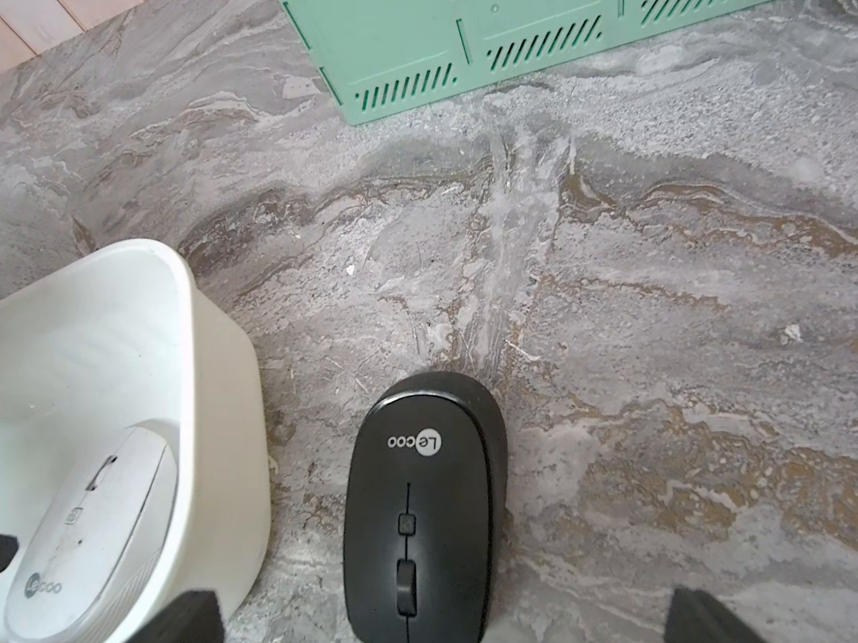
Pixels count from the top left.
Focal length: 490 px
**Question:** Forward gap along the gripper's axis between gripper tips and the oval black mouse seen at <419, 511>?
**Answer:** approx. 67 mm

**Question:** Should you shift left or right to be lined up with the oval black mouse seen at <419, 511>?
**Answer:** left

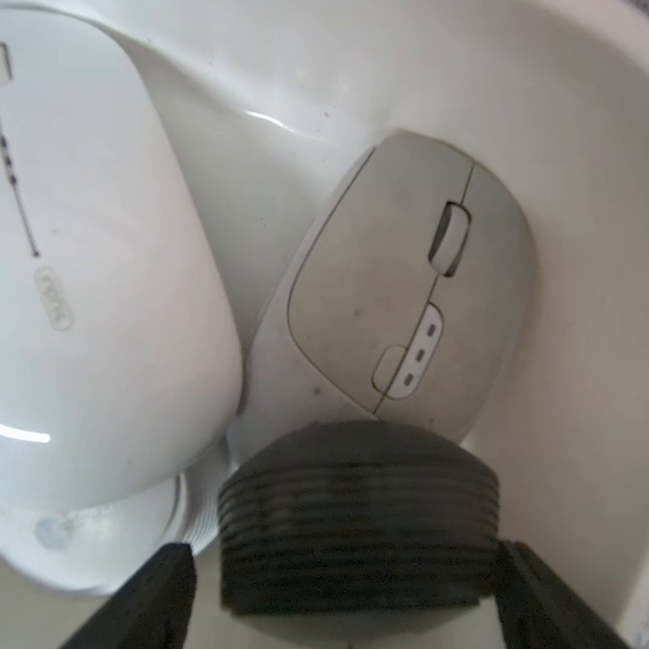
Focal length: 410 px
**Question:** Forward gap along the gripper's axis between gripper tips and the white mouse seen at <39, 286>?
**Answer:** approx. 6 mm

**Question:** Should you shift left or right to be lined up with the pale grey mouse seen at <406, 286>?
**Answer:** right

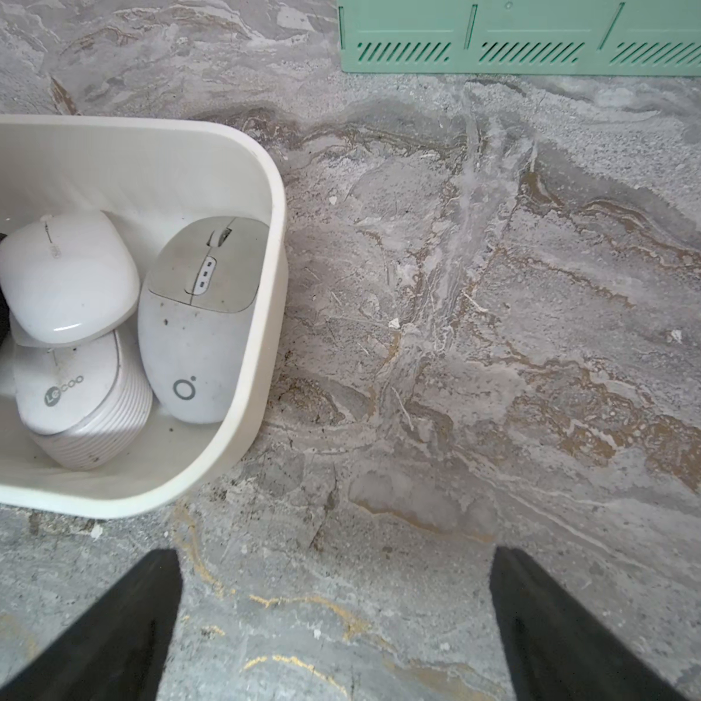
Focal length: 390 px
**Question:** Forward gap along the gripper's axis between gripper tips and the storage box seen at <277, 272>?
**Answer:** approx. 98 mm

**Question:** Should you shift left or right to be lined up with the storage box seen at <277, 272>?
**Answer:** left

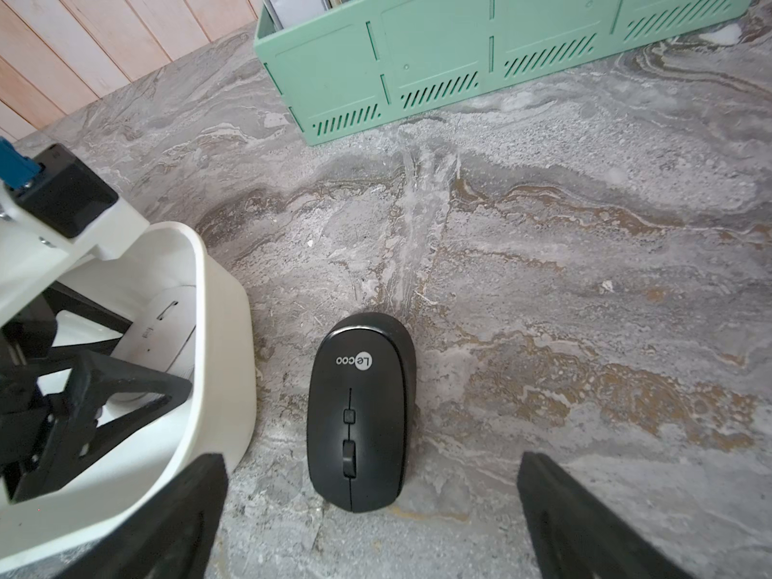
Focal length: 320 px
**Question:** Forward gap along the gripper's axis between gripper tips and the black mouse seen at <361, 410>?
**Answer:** approx. 61 mm

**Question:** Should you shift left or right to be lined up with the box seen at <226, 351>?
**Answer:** left

